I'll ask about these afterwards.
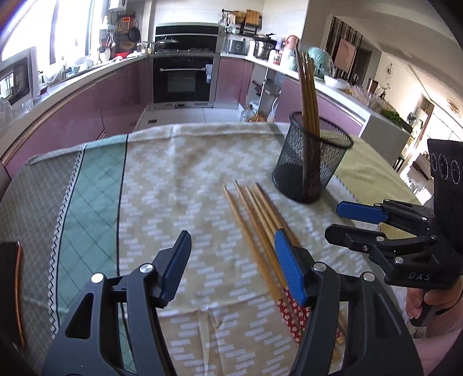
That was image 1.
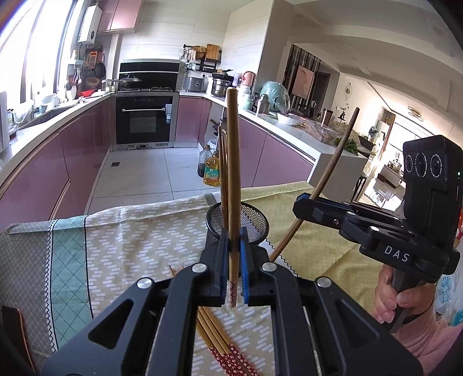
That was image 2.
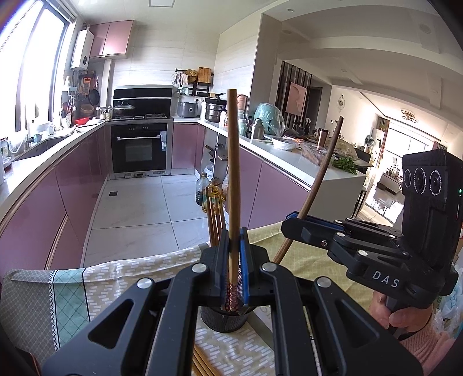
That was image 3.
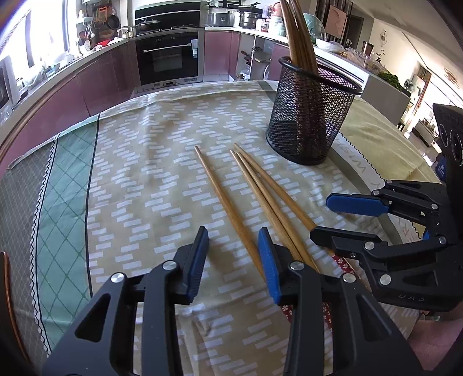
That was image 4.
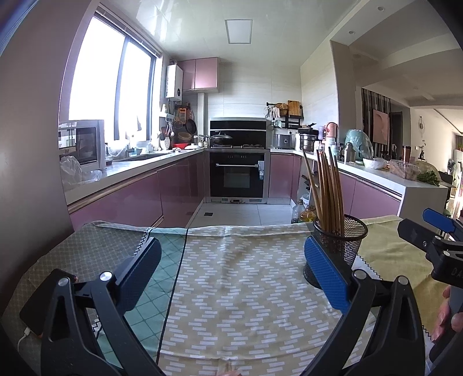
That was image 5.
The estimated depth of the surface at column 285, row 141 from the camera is 2421 millimeters.
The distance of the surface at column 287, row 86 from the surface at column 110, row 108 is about 2608 millimeters.
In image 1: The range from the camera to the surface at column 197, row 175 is 232 millimeters.
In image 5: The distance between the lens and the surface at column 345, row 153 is 1212 millimeters.
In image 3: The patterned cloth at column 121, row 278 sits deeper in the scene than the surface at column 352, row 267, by 170 millimeters.
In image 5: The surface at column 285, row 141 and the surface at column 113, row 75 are 2305 millimeters apart.
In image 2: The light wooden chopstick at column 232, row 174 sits 98 millimeters from the camera.
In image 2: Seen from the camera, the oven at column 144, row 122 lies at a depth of 1959 millimeters.
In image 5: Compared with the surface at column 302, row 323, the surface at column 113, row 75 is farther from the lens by 1012 millimeters.
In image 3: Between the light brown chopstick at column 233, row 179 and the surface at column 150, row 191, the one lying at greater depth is the surface at column 150, row 191.
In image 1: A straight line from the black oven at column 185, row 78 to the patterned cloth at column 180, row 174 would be 2174 millimeters long.
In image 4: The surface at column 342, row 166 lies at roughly 186 millimeters from the camera.
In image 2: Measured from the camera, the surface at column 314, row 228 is 396 millimeters away.
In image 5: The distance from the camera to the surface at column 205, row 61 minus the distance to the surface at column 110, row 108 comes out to 988 millimeters.
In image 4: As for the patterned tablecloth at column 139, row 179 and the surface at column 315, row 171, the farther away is the surface at column 315, row 171.
